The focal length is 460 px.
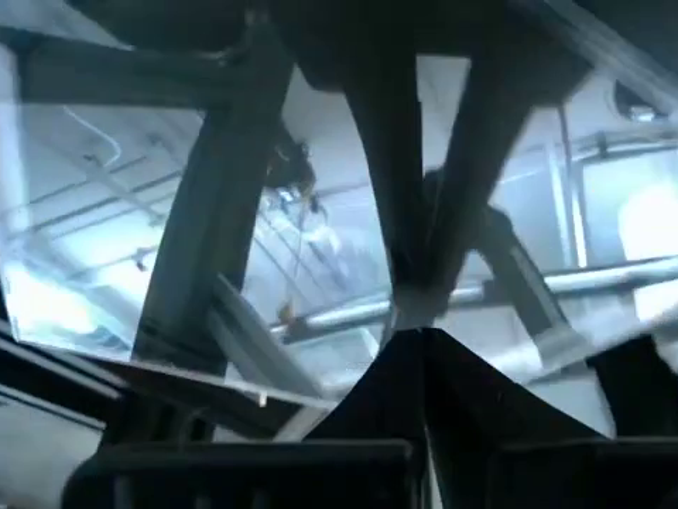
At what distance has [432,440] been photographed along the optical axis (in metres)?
0.09

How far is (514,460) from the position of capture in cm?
5.1

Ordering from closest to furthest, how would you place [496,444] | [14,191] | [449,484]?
[496,444] < [449,484] < [14,191]

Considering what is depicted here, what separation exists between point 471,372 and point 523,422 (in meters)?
0.02

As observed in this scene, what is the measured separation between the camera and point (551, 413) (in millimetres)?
62

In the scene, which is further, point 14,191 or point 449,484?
point 14,191

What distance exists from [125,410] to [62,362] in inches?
1.16

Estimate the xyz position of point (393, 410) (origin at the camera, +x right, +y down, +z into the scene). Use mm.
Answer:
(8, 23, 65)

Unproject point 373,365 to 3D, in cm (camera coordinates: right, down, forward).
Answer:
(0.6, 2.0, 8.3)

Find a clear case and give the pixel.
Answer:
(102, 242)

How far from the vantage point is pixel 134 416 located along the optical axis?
7.11 inches

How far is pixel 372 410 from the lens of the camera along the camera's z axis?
0.07 m

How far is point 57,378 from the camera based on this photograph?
7.22 inches

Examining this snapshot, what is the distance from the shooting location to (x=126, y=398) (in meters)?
0.19

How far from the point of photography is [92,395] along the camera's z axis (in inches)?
7.41

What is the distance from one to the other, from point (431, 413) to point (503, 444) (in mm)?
33

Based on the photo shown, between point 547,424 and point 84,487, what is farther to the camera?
point 547,424
